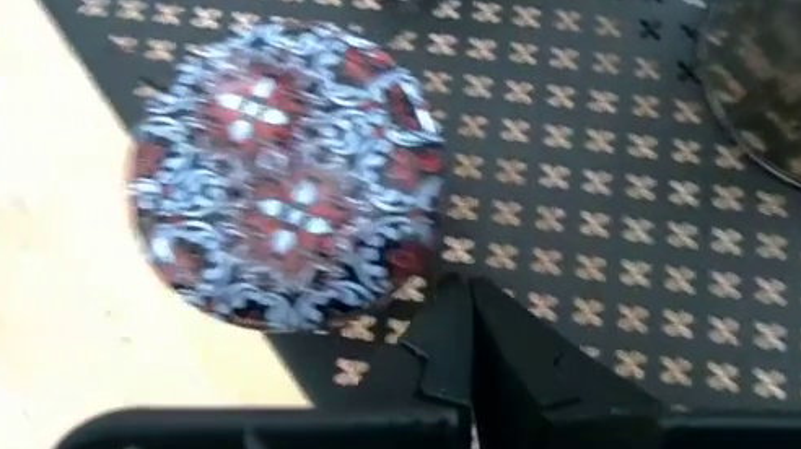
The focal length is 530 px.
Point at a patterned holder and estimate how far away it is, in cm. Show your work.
Pixel: (290, 158)
Edges: (274, 329), (299, 23)
Size in pixels = sqrt((299 - 274)^2 + (329 - 23)^2) = 307 px
True size: about 5.9 cm
Distance from the camera = focal length * true size / size in pixels = 530 * 5.9 / 307 = 10.2 cm
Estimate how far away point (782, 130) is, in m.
0.124
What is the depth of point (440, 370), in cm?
6.7
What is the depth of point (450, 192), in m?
0.138
